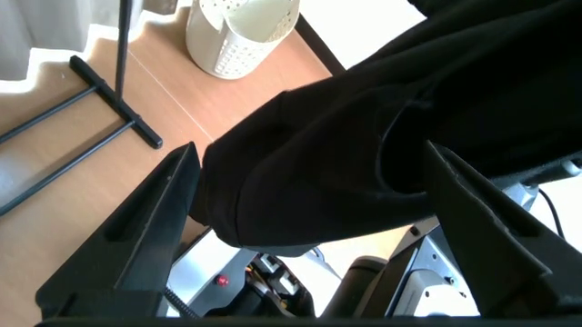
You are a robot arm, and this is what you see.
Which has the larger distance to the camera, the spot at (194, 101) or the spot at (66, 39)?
the spot at (194, 101)

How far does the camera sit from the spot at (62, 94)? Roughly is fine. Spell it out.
thirty-eight inches

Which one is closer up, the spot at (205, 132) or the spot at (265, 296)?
the spot at (265, 296)

